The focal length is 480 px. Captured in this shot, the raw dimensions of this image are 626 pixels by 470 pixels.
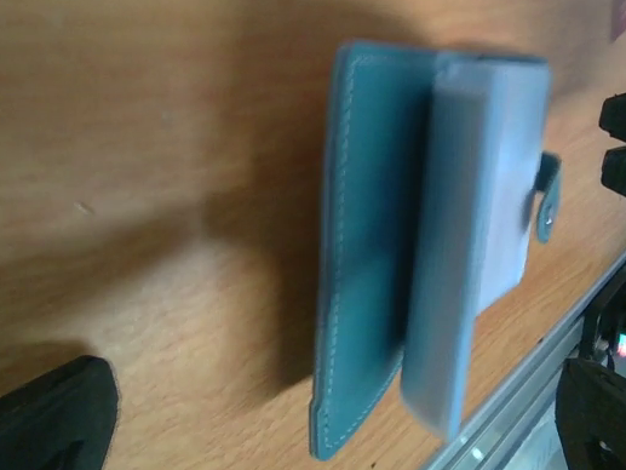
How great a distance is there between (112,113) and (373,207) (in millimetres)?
58

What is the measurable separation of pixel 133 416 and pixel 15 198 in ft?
0.18

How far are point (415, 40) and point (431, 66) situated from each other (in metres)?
0.04

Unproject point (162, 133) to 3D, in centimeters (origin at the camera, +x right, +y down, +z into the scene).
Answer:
(-3.0, -2.0, 9.5)

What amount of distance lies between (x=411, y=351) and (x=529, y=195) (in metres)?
0.11

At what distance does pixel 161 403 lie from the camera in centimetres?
11.2

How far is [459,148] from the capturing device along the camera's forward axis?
10.3 cm

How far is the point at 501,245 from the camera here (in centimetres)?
19.1

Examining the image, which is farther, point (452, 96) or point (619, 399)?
point (452, 96)

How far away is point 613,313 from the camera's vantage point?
38.6 centimetres

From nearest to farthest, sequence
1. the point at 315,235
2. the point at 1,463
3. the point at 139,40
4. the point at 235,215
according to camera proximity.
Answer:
the point at 1,463
the point at 139,40
the point at 235,215
the point at 315,235

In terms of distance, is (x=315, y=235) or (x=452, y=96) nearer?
(x=452, y=96)

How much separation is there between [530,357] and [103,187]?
28.6 centimetres

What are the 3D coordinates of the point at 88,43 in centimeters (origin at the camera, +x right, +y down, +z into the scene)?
(-3.9, -3.3, 8.2)

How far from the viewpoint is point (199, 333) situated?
0.11m

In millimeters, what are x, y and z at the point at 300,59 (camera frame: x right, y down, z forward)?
(-3, -43, 114)

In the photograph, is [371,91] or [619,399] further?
[371,91]

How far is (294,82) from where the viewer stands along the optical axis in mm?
114

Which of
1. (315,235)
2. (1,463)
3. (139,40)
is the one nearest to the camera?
(1,463)

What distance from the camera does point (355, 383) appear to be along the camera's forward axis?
0.13 m

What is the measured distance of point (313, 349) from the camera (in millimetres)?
145

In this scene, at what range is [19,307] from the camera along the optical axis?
0.09 metres
